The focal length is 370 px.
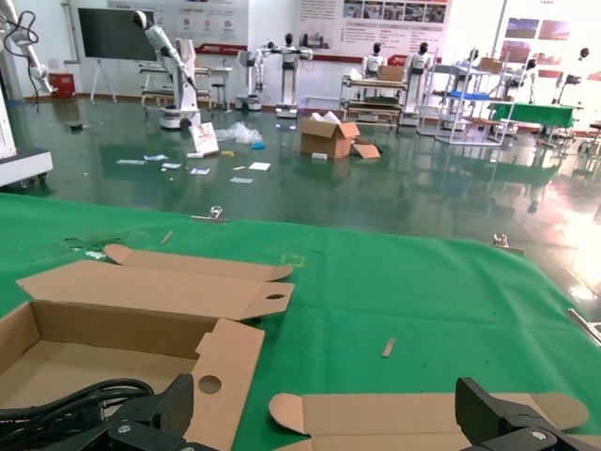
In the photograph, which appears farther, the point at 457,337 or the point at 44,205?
the point at 44,205

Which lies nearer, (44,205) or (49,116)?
(44,205)

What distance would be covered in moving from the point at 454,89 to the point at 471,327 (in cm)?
524.9

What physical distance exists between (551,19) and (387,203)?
4.077m

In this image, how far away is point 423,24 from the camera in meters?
5.239

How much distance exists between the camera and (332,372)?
40.4 centimetres

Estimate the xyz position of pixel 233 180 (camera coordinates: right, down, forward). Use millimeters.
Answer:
(-619, -421, 3300)

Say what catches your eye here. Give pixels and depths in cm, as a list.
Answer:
- holed box (225,357): 34.1 cm

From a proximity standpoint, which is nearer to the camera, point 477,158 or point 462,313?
point 462,313

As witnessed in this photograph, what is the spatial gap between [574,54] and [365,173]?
370.8cm

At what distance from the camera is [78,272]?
504 mm

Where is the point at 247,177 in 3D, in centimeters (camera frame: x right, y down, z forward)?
(-50.6, -46.7, 339.0)

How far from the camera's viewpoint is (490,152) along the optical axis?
4578 mm

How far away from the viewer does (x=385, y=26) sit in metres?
5.309

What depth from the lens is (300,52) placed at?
5.236 metres

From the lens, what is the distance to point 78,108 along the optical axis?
5340 millimetres

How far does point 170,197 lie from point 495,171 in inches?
130.87

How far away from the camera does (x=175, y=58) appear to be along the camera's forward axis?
4283 millimetres
